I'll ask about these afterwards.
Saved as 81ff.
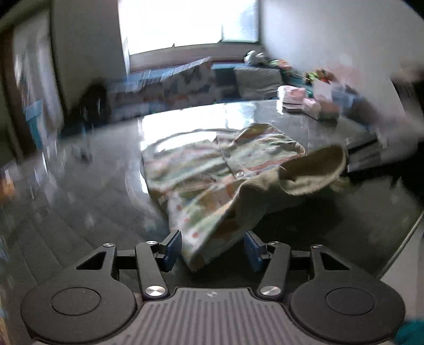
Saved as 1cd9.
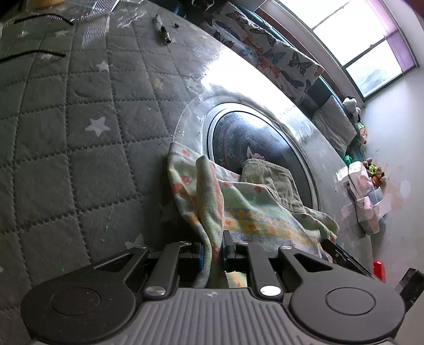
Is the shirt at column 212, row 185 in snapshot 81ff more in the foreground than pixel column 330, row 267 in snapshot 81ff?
No
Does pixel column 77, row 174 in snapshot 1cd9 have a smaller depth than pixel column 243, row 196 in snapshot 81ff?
Yes
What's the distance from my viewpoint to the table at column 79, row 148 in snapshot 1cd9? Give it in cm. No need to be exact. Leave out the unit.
14
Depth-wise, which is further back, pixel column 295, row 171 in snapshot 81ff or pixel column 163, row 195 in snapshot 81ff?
pixel column 163, row 195 in snapshot 81ff
